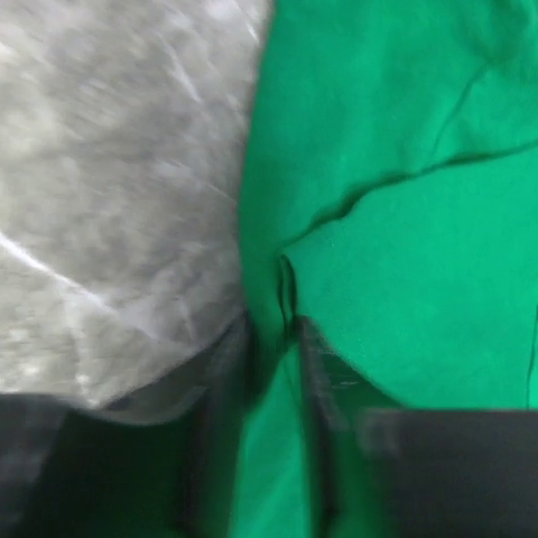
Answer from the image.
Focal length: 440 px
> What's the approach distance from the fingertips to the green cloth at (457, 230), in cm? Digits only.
5.1
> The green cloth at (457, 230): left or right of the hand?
right
